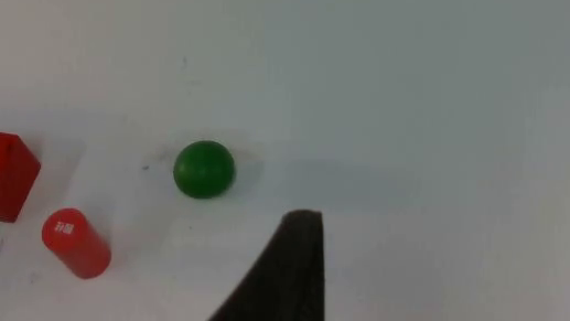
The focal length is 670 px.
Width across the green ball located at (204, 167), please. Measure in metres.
Probably around 0.044 metres.
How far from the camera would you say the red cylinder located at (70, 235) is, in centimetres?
I'd say 43.2 centimetres.
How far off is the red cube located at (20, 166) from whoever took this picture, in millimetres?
493 millimetres.
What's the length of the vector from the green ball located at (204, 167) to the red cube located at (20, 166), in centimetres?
That's roughly 13.4 centimetres.
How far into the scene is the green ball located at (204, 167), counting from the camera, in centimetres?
Estimated at 48.7 centimetres.
